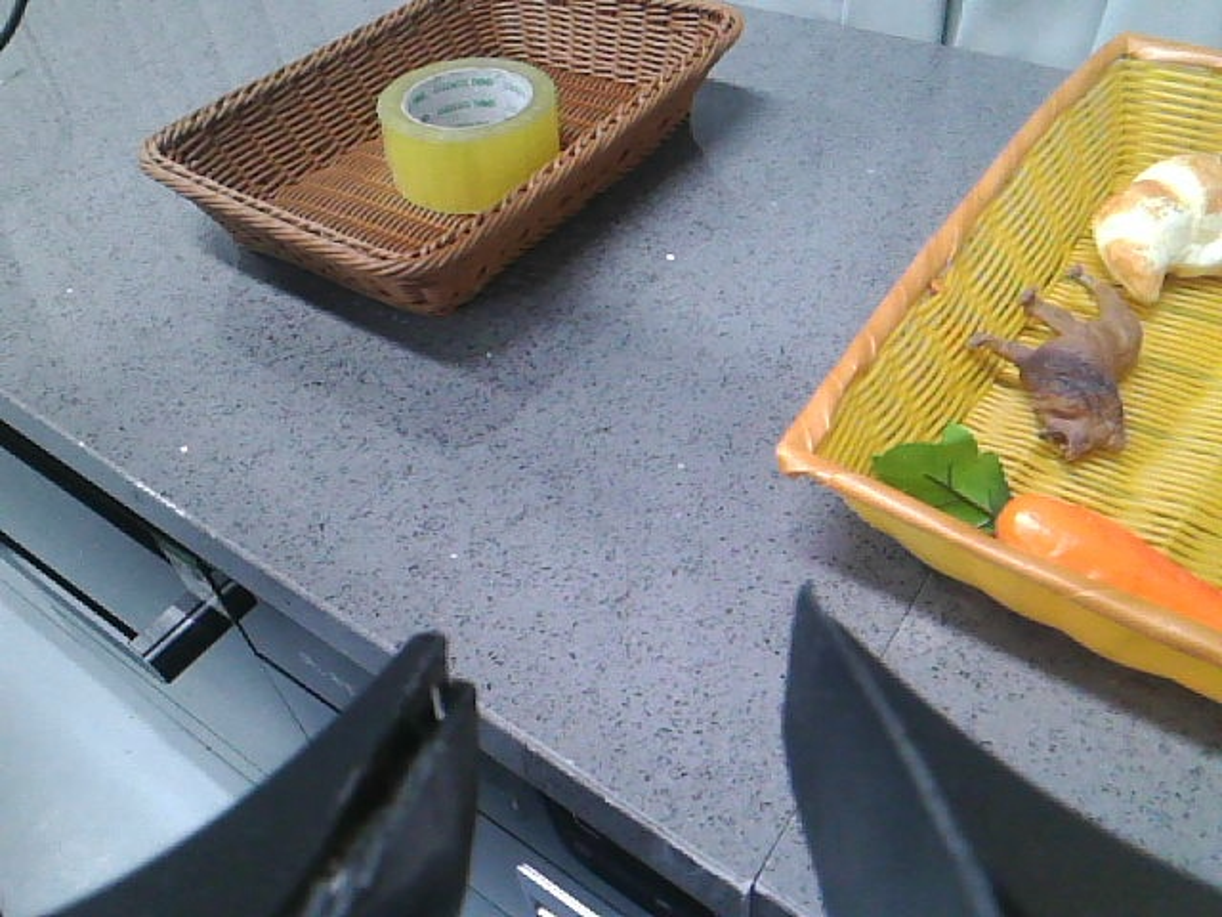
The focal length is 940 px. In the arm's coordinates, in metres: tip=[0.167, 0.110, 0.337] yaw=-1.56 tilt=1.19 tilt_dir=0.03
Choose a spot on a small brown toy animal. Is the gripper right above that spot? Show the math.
Small brown toy animal: at (1068, 363)
Spot straight below the gripper: below the picture
Offset right in the picture ≈ 0.188 m
Offset up in the picture ≈ 0.263 m
Picture right, in the arm's axes = (cos(yaw), sin(yaw)) = (cos(-1.56), sin(-1.56)) = (0.011, -1.000)
Picture up, in the arm's axes = (-sin(yaw), cos(yaw)) = (1.000, 0.011)
Move = offset right × picture right + offset up × picture up = 0.188 × (0.011, -1.000) + 0.263 × (1.000, 0.011) = (0.265, -0.185) m
Goal = tip + move = (0.167, 0.110) + (0.265, -0.185) = (0.432, -0.075) m
Distance to move = √(0.265² + (-0.185)²) = 0.323 m
Lined up (within 0.02 m)? 0.323 ≥ 0.02, so no
